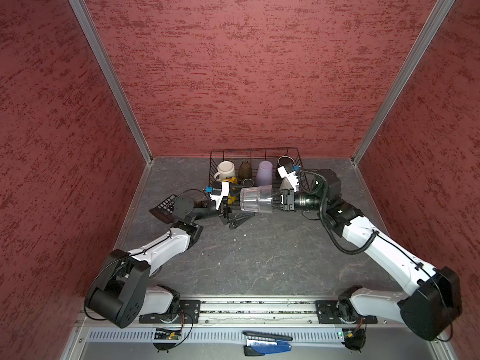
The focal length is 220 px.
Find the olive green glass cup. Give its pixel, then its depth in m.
(245, 170), 1.054 m
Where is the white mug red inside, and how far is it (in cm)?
(225, 169), 104.6 cm
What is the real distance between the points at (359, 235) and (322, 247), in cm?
42.9
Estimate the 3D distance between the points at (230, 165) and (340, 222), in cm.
62.1
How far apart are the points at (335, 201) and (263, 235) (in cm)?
42.6
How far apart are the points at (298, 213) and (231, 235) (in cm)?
33.0
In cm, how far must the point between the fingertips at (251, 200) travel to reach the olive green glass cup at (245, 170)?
39.6
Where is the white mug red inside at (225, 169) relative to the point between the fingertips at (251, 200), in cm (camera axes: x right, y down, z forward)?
-11.1, -11.1, 37.2
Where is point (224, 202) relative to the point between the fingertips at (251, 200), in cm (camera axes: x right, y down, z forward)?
-8.4, 0.5, -1.0
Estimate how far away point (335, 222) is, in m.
0.565
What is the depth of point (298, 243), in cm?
92.3
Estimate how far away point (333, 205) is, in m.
0.600
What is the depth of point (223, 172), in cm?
103.8
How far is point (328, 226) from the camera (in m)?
0.567
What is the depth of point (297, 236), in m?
0.944
